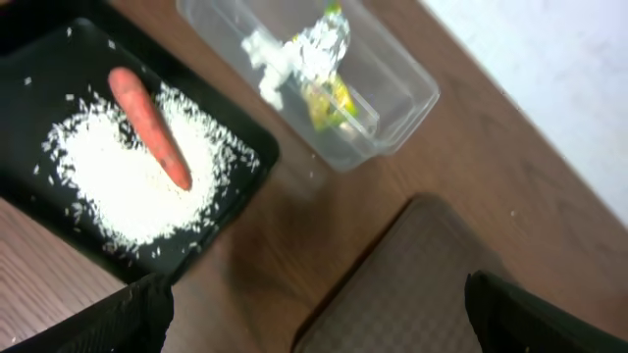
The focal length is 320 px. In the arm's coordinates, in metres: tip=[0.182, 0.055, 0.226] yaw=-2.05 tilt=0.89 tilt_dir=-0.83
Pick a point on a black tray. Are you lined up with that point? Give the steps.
Black tray: pixel (66, 63)
Where the gripper would land if lowered vertically: (215, 294)
Gap right in the image ~ -0.168 m
Gap up in the image ~ 0.213 m
Image right, in the arm's axes = (cos(yaw), sin(yaw)) = (cos(-2.05), sin(-2.05)) = (-0.461, -0.887)
Image up, in the arm's axes = (-sin(yaw), cos(yaw)) = (0.887, -0.461)
Move = gap right * image right + gap up * image up = -0.168 * (-0.461, -0.887) + 0.213 * (0.887, -0.461) = (0.266, 0.051) m
Target = tip + move = (0.182, 0.055) + (0.266, 0.051) = (0.448, 0.106) m
Distance to move = sqrt(0.266**2 + 0.051**2) = 0.271 m
Lined up (within 0.02 m)? 0.271 >= 0.02, so no
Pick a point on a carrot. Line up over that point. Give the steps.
Carrot: pixel (144, 118)
Where the gripper would land if lowered vertically: (215, 294)
Gap right in the image ~ -0.086 m
Gap up in the image ~ 0.155 m
Image right, in the arm's axes = (cos(yaw), sin(yaw)) = (cos(-2.05), sin(-2.05)) = (-0.461, -0.887)
Image up, in the arm's axes = (-sin(yaw), cos(yaw)) = (0.887, -0.461)
Move = gap right * image right + gap up * image up = -0.086 * (-0.461, -0.887) + 0.155 * (0.887, -0.461) = (0.177, 0.005) m
Target = tip + move = (0.182, 0.055) + (0.177, 0.005) = (0.359, 0.060) m
Distance to move = sqrt(0.177**2 + 0.005**2) = 0.177 m
Already lined up (within 0.02 m)? 0.177 >= 0.02, so no
